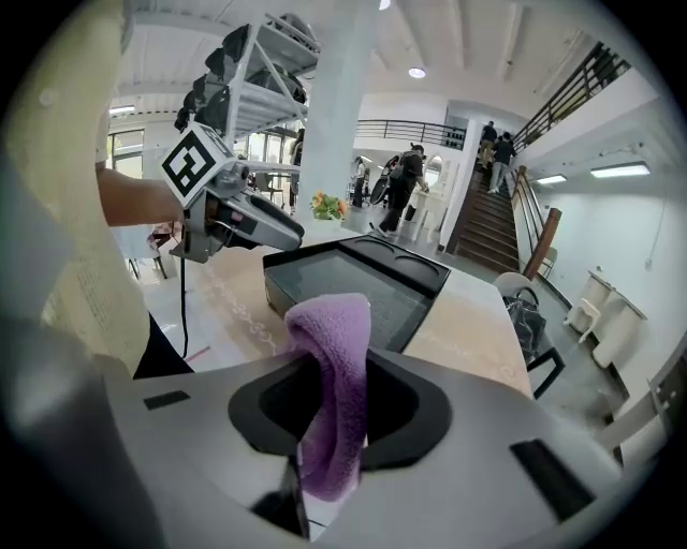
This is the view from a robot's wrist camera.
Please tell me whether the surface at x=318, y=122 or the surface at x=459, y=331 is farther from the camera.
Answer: The surface at x=318, y=122.
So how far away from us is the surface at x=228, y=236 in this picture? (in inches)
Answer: ~7.3 inches.
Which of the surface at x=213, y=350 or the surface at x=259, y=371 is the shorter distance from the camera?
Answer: The surface at x=259, y=371.
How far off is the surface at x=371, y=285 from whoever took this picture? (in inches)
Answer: ~8.7 inches.
